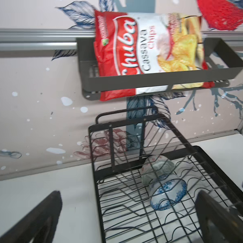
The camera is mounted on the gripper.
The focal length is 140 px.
Is the grey-green patterned bowl at [157, 170] at a distance of less than 200 millimeters from the tips of the gripper fingers? True or false?
false
